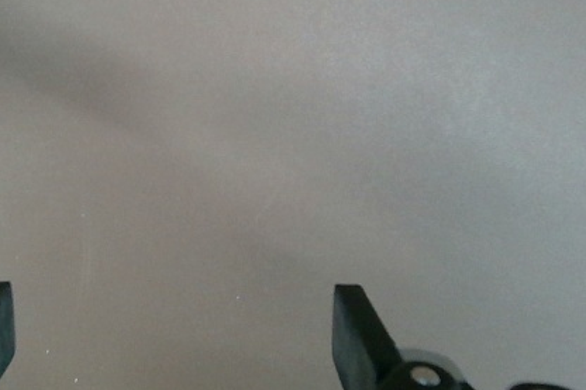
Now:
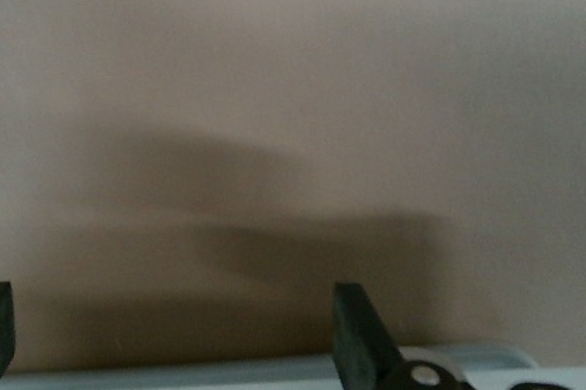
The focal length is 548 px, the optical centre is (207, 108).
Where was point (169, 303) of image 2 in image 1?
out of view
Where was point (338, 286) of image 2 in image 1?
on the gripper
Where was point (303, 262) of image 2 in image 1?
out of view
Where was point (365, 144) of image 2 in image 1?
out of view
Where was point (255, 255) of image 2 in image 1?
out of view
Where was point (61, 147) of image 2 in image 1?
out of view
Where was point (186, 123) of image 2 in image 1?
out of view
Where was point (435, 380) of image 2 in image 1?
on the gripper
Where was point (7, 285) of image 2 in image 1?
on the gripper
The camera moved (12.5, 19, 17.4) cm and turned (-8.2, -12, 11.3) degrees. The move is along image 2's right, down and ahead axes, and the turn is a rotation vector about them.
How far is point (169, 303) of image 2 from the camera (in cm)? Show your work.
Match in image 1: out of view, so can't triangulate
Depth by eye ≈ 23.5 cm
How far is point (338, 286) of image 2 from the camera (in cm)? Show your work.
Match in image 1: it moves with the camera, so can't triangulate
Depth by eye ≈ 14.7 cm
